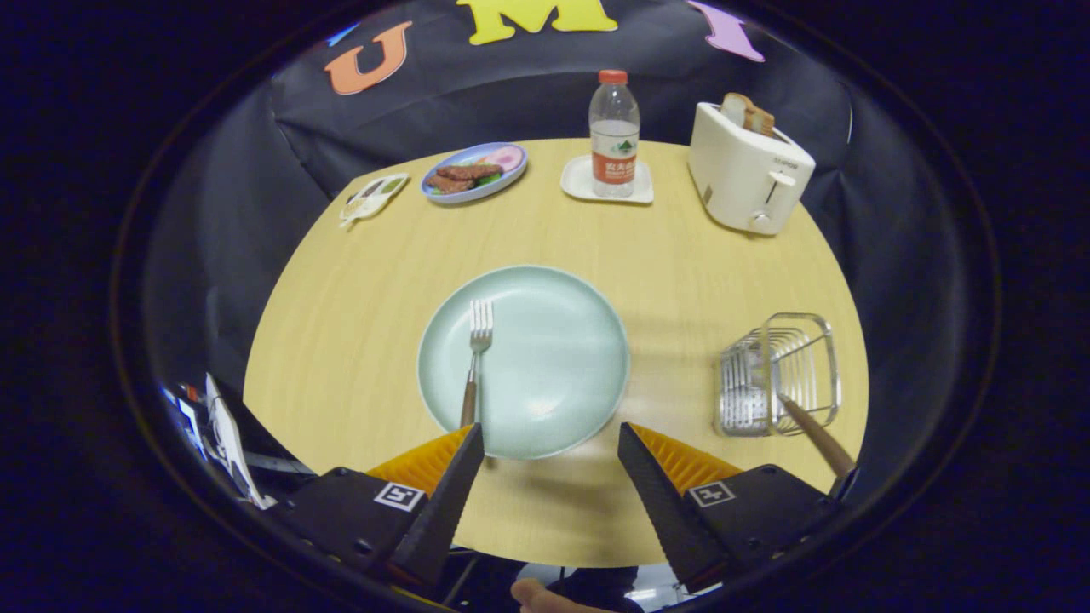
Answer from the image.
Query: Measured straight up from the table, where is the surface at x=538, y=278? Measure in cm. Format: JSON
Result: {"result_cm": 1.9}
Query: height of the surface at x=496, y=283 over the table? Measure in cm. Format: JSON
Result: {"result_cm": 1.9}
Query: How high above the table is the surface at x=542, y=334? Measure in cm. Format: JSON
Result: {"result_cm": 0.0}
